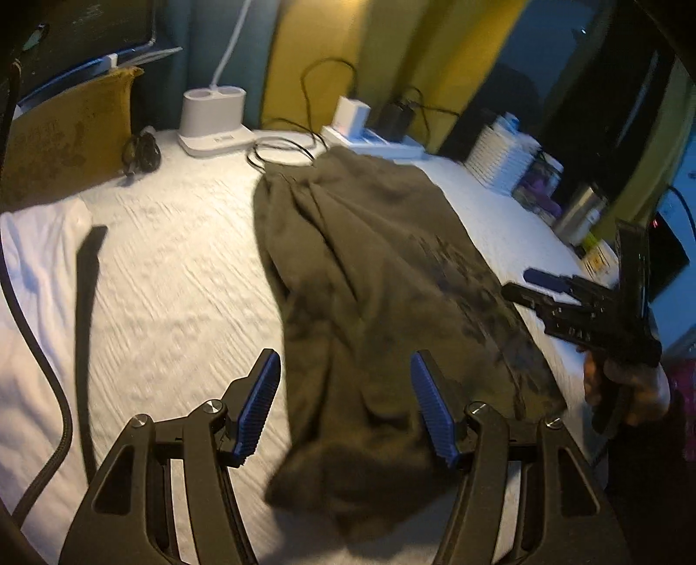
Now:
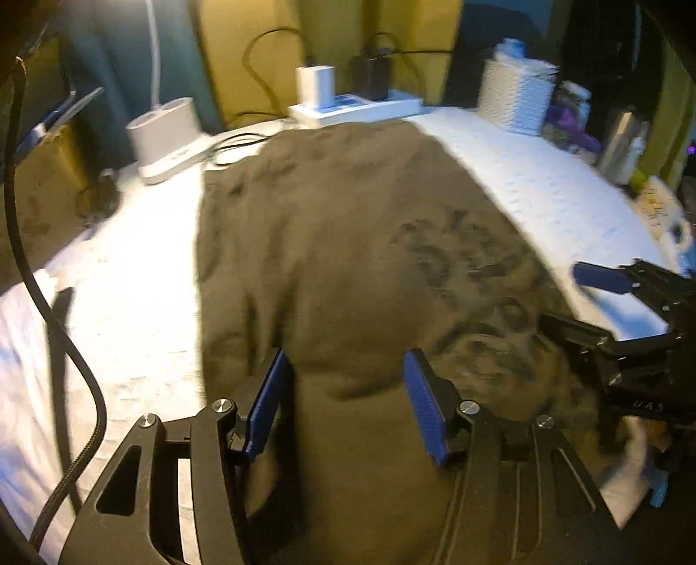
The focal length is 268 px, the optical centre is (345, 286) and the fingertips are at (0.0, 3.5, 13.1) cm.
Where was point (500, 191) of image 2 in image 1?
[476, 236]
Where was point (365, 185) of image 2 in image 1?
[390, 209]
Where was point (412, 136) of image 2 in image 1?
[424, 182]
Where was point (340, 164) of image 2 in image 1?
[375, 187]
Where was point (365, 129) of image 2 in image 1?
[392, 165]
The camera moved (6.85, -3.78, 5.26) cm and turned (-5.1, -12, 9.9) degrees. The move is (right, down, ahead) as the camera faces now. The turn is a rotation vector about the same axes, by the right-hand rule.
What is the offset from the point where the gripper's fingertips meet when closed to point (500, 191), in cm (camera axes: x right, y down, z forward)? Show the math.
Same point in image 1: (476, 236)
Lens distortion: too large to triangulate
Estimated depth ≈ 22.5 cm
Right of the camera ≈ 15.8 cm
Down from the camera ≈ -9.6 cm
From the fingertips = (right, down, depth) - fingertips = (15.8, -9.6, 22.5) - (0.0, 3.5, 13.1) = (15.8, -13.1, 9.4) cm
Is that point where the fingertips would close? no
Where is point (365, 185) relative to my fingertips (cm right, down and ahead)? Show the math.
Same point in image 1: (390, 209)
Lens distortion: small
Corrected for the turn = (390, 209) rotated by (5.1, 12, -9.9) degrees = (435, 165)
Disparity in x = 435 - 365 = 70 px
Pixels from centre = 435 - 345 = 90 px
Depth = (focal length · move right - pixels from centre · move ahead) / disparity = (268 · 6.85 - 90 · 5.26) / 70 = (1835.8 - 473.4) / 70 = 1362.4 / 70 = 19.5 cm
Right of the camera ≈ 1.5 cm
Down from the camera ≈ -7.9 cm
From the fingertips = (right, down, depth) - fingertips = (1.5, -7.9, 19.5) - (0.0, 3.5, 13.1) = (1.5, -11.4, 6.4) cm
Is that point where the fingertips would close? no
